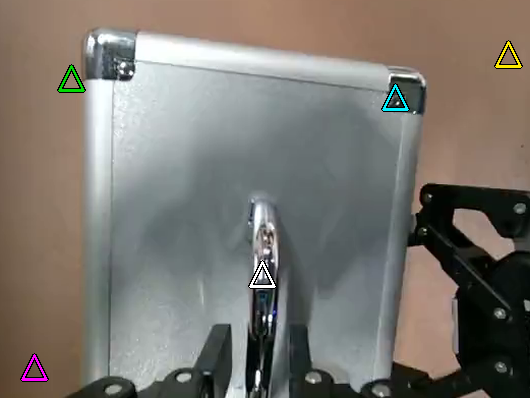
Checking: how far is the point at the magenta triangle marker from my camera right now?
0.329 metres.
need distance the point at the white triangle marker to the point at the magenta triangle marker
0.293 metres.
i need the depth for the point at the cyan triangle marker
0.188 metres.
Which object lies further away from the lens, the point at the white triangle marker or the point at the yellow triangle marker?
The point at the yellow triangle marker.
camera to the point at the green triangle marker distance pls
0.312 metres.
